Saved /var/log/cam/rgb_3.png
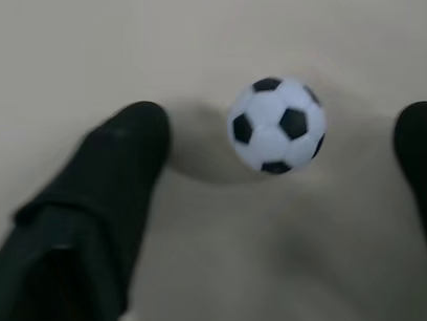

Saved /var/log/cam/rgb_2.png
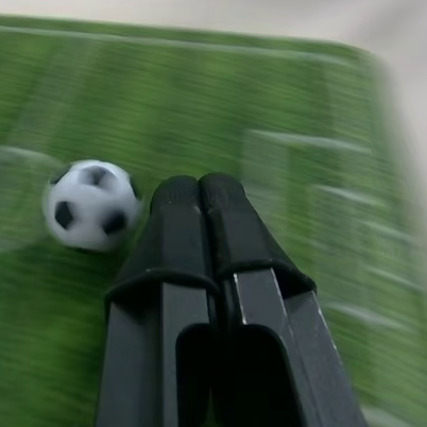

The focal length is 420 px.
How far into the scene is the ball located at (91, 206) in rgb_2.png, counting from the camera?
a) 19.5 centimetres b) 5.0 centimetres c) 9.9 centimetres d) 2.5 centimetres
c)
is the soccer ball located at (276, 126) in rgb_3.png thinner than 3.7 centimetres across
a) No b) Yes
b)
